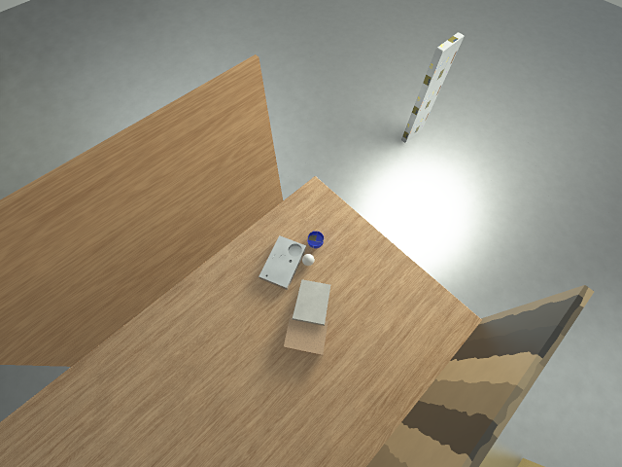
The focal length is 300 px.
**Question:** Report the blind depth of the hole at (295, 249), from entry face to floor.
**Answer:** 1.8 cm.

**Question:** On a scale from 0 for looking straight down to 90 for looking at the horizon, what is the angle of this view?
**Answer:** 25°.

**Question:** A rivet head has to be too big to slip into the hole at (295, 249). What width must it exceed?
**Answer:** 5.0 cm.

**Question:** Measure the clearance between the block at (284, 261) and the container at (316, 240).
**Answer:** 1.5 cm.

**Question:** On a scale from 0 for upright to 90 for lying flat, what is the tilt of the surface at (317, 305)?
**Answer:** 71°.

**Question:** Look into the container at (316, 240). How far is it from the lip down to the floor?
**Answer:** 2.2 cm.

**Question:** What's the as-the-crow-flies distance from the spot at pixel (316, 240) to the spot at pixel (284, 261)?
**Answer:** 14.8 cm.

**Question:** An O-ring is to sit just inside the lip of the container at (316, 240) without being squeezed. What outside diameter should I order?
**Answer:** 5.9 cm.

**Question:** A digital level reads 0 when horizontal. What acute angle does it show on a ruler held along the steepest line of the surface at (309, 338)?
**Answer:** 0°.

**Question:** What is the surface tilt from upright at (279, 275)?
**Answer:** 90°.

